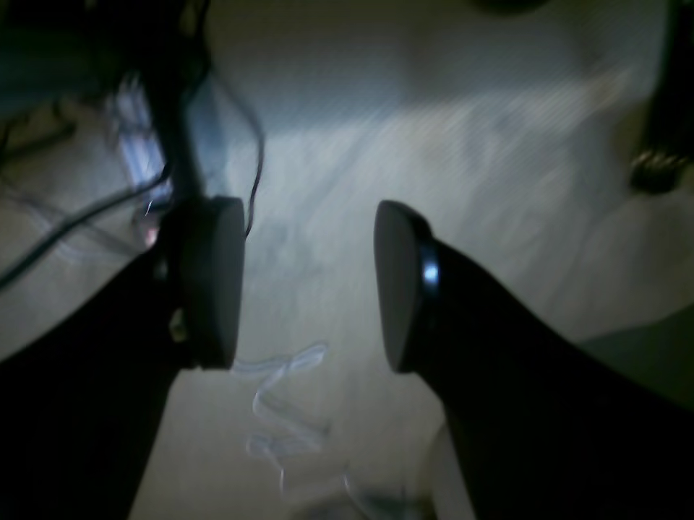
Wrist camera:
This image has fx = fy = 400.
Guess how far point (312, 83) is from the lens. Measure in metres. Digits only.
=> 0.656
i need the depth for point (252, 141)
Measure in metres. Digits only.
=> 0.674
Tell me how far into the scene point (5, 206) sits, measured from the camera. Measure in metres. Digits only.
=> 0.610
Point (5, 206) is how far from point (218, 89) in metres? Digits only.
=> 0.414
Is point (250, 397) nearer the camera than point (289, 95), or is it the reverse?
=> point (289, 95)
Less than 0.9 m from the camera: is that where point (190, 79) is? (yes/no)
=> yes
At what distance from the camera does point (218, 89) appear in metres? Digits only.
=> 0.622
